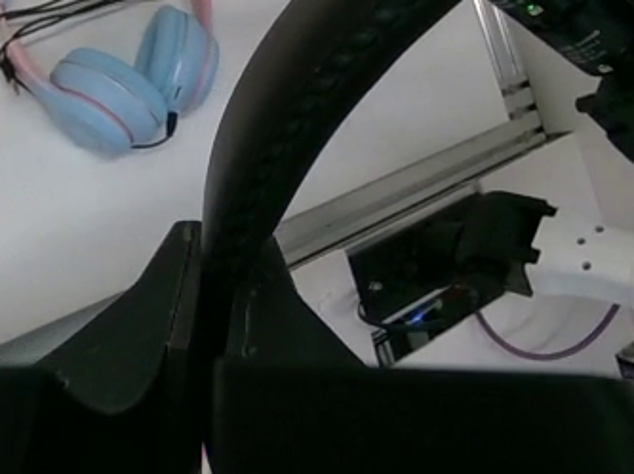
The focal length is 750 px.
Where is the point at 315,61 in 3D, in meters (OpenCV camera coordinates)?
(0.000, -0.024, 0.099)

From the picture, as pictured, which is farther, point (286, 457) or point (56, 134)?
point (56, 134)

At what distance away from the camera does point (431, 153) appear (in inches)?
31.66

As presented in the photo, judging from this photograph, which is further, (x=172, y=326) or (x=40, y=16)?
(x=40, y=16)

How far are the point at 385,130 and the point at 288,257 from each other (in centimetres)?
17.7

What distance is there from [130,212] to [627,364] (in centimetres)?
64.3

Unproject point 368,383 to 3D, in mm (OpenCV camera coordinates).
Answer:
(2, 7, 35)

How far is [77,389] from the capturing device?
7.2 cm

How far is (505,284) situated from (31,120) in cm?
42.4

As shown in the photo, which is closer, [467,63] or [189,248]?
[189,248]

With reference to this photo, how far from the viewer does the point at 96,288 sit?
58.1 cm

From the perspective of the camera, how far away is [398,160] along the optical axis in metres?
0.775

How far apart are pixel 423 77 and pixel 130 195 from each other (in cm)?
36.1

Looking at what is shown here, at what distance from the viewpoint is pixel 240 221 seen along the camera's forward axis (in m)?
0.111

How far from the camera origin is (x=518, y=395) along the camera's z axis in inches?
1.40

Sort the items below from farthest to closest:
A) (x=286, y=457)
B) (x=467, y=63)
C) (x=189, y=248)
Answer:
(x=467, y=63), (x=189, y=248), (x=286, y=457)

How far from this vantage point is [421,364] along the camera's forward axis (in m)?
0.768

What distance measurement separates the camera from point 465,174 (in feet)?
2.732

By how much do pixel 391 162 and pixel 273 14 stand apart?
0.194 metres

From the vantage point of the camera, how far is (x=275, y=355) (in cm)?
8.6

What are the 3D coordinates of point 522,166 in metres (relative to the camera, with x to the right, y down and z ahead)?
(0.234, -0.082, 0.873)

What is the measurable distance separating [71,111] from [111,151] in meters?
0.044

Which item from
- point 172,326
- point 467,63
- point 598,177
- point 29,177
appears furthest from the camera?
point 598,177
